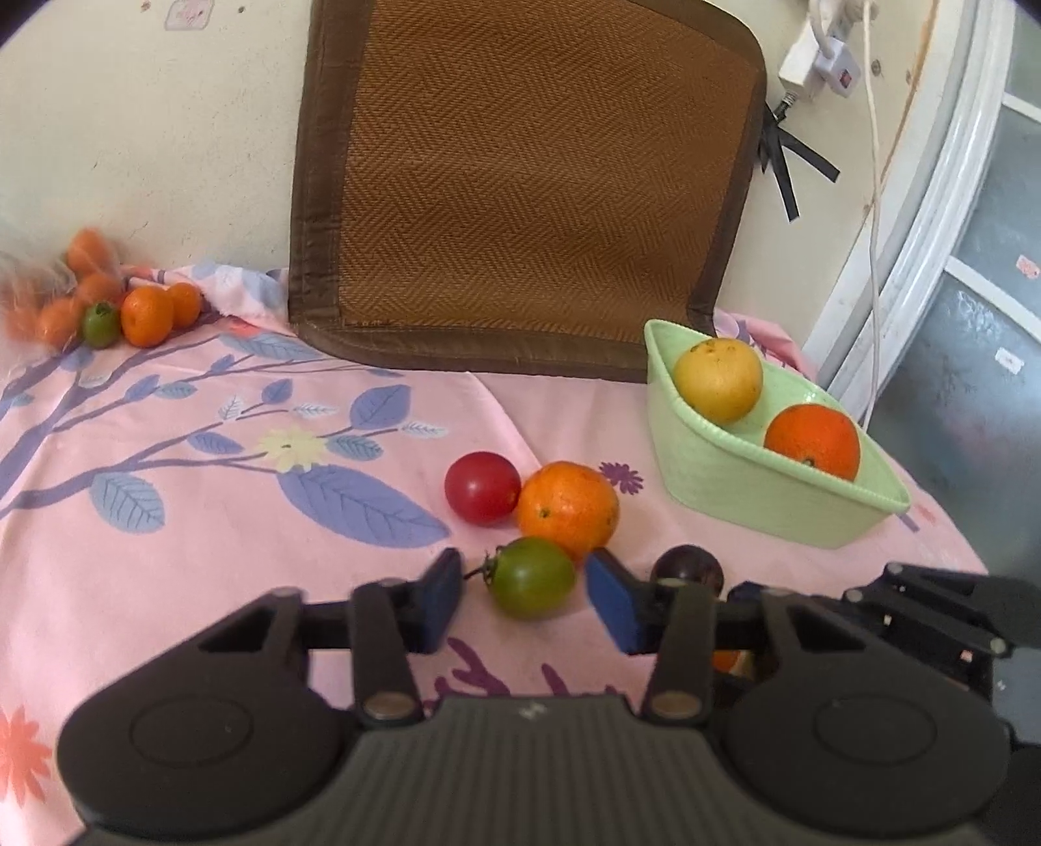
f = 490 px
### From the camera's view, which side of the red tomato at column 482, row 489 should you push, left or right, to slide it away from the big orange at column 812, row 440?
right

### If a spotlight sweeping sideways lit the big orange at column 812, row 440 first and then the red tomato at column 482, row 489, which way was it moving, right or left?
left

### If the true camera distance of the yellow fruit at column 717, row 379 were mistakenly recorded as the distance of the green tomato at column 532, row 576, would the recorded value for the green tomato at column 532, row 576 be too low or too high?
too high

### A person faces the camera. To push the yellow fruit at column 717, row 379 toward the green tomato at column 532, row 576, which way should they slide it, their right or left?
right

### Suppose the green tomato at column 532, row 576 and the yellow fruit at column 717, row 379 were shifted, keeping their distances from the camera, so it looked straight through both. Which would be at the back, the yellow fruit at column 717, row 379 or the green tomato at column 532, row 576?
the yellow fruit

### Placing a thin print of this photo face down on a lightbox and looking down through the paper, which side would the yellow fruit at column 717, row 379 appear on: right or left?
left

